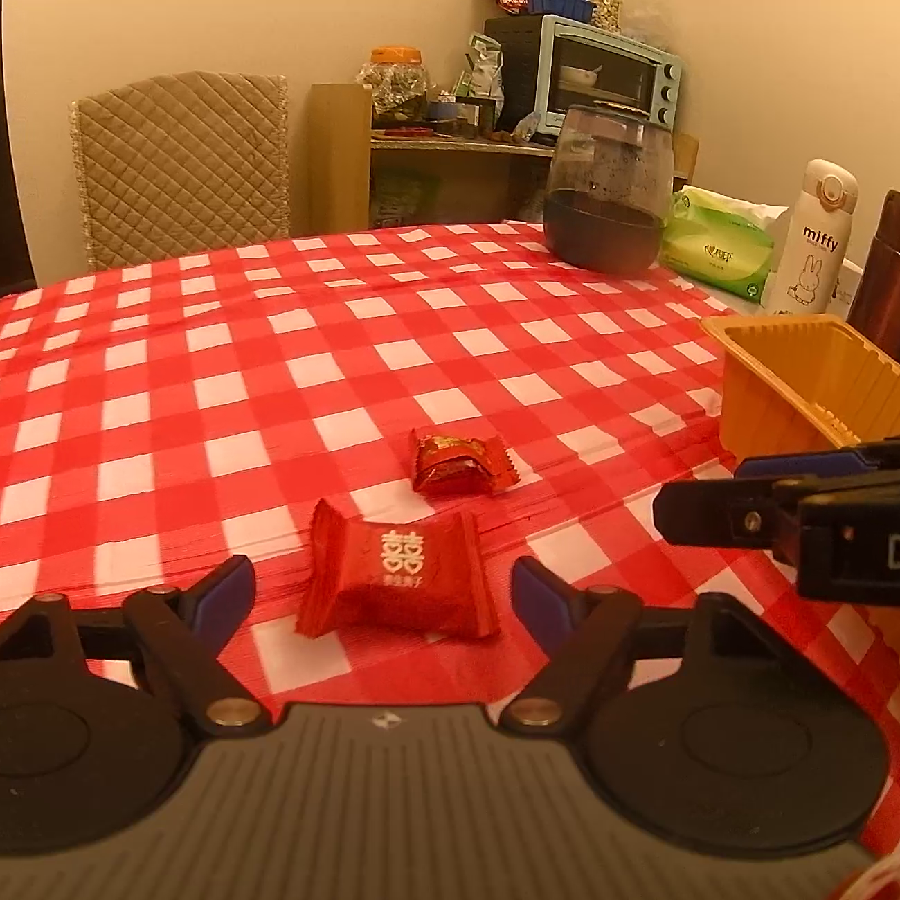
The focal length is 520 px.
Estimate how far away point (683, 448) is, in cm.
24.7
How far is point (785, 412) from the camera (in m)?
0.19
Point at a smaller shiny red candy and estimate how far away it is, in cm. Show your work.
Location: (457, 464)
Endpoints: (464, 437), (466, 494)
Span in the image = √((466 − 464)² + (494 − 437)²) = 57 px
Physical span ≈ 2.4 cm
Distance = focal length × physical span ÷ span in the image = 520 × 2.4 ÷ 57 = 21.9 cm
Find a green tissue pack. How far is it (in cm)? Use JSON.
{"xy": [718, 242], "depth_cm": 45.6}
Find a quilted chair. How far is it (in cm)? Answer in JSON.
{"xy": [183, 167], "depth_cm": 84.4}
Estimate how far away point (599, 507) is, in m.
0.21
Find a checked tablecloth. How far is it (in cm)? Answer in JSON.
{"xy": [261, 388], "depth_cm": 27.5}
